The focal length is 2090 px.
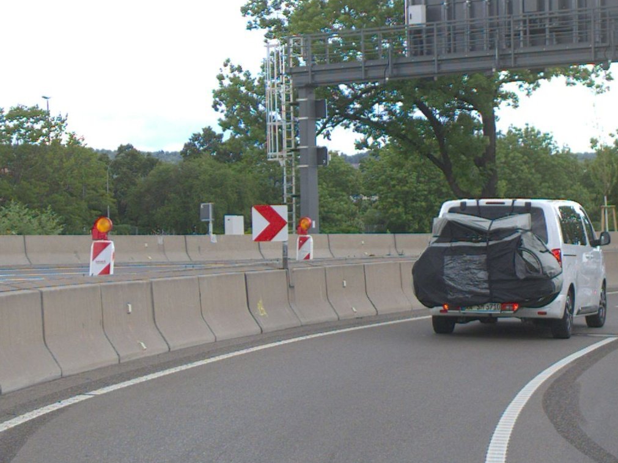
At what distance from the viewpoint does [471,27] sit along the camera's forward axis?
61.7 m

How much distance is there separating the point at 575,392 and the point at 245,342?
6.27 m

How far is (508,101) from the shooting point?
76.5 metres

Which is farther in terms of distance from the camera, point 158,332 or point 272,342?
point 272,342

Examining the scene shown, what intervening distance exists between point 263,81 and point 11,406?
201ft

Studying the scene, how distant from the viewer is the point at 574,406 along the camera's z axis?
18.3 meters

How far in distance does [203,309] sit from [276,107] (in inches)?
2157

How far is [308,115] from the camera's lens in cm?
7881

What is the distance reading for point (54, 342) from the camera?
62.7ft

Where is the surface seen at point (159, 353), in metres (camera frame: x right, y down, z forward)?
(-1.59, 1.29, 22.24)

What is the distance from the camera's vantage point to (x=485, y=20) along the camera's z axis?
61.6 metres

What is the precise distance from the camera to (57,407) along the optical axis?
16.6m

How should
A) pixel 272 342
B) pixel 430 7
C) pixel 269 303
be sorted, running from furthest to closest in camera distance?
pixel 430 7
pixel 269 303
pixel 272 342

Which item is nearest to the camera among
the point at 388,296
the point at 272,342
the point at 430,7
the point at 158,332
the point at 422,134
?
the point at 158,332

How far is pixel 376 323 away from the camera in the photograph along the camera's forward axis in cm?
3027

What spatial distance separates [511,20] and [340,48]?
14345 millimetres

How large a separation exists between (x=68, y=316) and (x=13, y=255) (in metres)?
31.1

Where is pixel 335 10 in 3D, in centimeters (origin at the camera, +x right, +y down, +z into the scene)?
(93, -789, 7538)

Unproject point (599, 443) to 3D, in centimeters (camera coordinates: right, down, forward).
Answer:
(212, 153, 1532)

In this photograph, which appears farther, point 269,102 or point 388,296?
point 269,102

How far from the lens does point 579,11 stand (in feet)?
196

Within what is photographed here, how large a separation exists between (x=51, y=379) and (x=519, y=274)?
926 cm

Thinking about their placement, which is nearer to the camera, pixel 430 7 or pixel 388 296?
pixel 388 296
